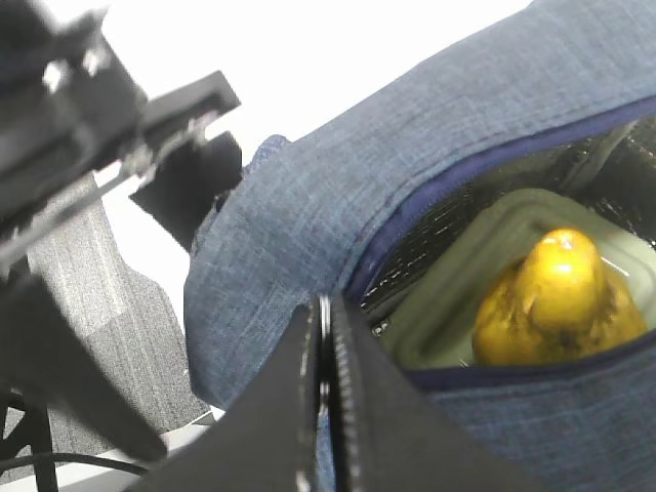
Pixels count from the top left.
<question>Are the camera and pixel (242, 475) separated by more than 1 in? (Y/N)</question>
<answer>Y</answer>
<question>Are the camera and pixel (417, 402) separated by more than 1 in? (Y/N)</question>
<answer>Y</answer>
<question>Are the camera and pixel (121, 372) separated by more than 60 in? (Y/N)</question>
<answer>N</answer>
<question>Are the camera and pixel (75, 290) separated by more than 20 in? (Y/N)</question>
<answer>Y</answer>
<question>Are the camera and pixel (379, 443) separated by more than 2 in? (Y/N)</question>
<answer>Y</answer>
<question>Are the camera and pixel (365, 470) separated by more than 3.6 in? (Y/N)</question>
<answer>N</answer>
